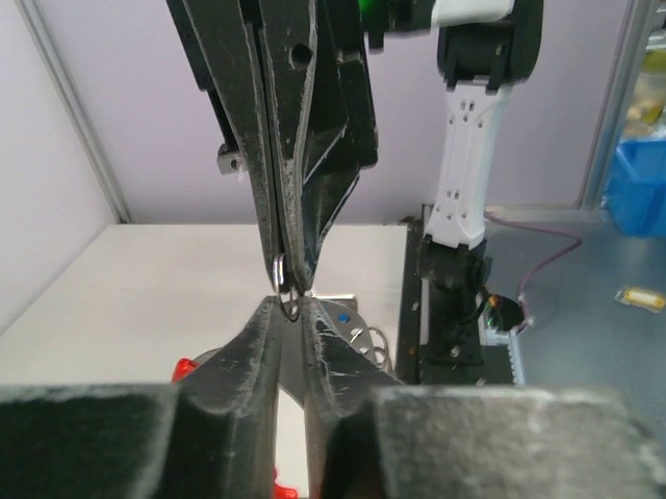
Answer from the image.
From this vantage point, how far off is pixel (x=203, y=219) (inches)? I'd say 41.8 in.
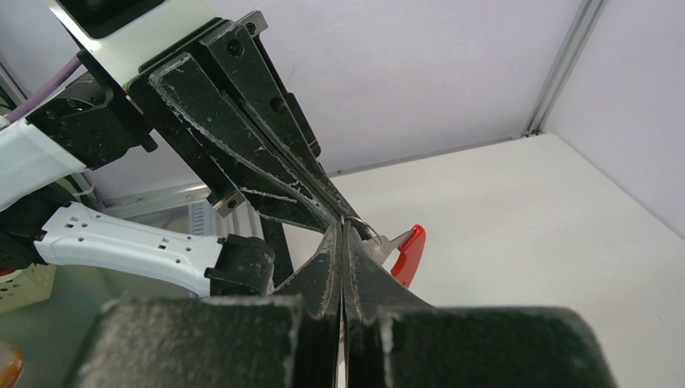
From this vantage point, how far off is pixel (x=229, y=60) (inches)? I'd say 6.3 in.
